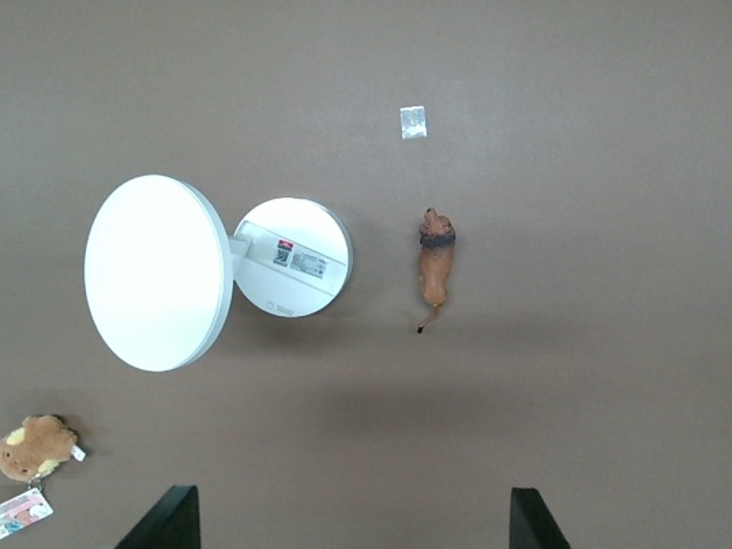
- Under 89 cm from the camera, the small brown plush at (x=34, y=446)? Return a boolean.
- true
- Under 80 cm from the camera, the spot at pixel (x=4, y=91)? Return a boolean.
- true
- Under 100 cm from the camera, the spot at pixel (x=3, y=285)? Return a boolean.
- true
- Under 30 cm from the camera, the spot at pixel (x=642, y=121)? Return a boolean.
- false
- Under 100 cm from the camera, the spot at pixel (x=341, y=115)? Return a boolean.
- true
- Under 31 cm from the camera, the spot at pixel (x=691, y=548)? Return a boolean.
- false
